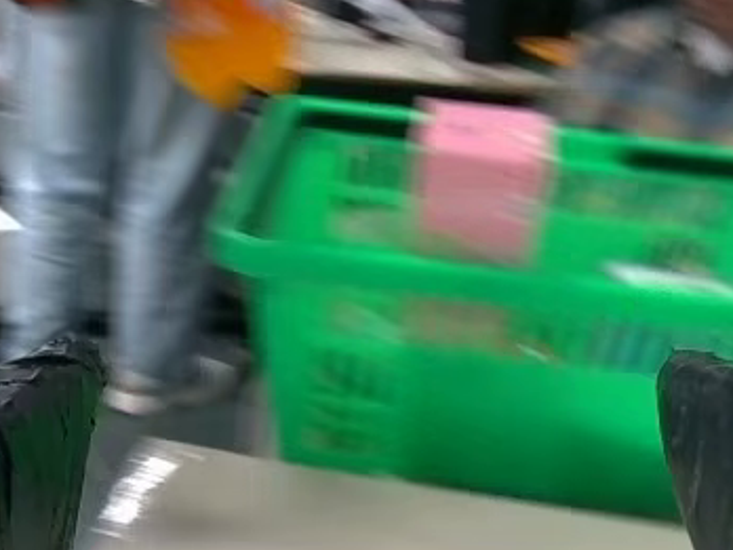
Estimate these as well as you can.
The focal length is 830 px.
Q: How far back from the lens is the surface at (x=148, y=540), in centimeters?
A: Relative to the camera, the surface at (x=148, y=540) sits at a depth of 40.5 cm.
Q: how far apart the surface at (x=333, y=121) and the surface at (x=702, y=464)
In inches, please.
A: Taking depth into account, the surface at (x=333, y=121) and the surface at (x=702, y=464) are 24.0 in apart.
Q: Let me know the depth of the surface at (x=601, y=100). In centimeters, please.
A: The distance from the camera to the surface at (x=601, y=100) is 123.9 cm.
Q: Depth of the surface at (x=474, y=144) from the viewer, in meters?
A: Relative to the camera, the surface at (x=474, y=144) sits at a depth of 0.444 m.
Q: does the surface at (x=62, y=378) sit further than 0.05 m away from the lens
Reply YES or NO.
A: YES.
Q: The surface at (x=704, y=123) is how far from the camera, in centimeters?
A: The range from the camera to the surface at (x=704, y=123) is 110.4 cm.
